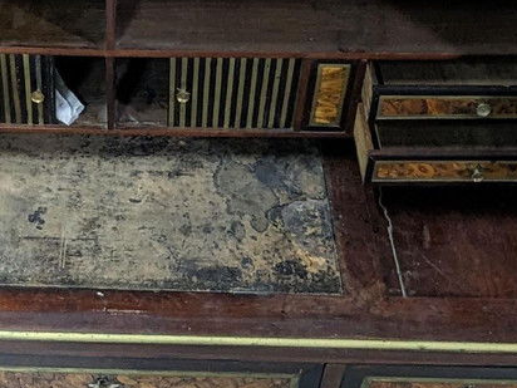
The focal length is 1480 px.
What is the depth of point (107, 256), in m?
1.688
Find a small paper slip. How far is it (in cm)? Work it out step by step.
Location: (65, 102)
Edges: (55, 69), (72, 122)
Size in pixels = √((72 - 55)² + (122 - 69)²) = 56 px
Real size ≈ 6.5 cm
Depth = focal length × real size / size in pixels = 1480 × 6.5 / 56 = 171.8 cm
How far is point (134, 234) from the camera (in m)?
1.722
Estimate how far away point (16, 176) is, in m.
1.768
